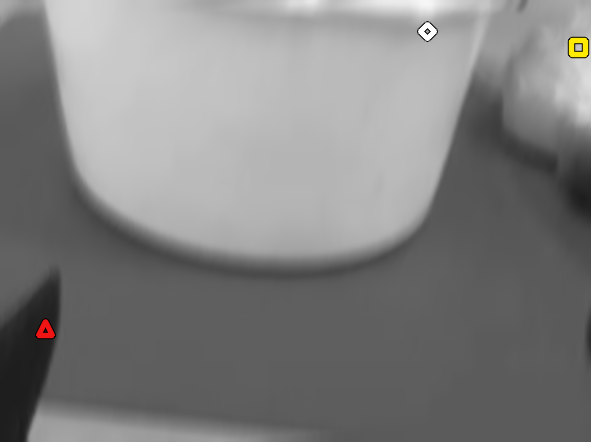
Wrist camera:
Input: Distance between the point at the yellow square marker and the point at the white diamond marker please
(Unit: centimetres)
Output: About 19.3 cm
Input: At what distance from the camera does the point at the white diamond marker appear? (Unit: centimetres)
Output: About 27.6 cm
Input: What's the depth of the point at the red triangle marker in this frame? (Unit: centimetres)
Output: About 11.8 cm
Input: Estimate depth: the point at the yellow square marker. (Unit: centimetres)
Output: About 42.7 cm
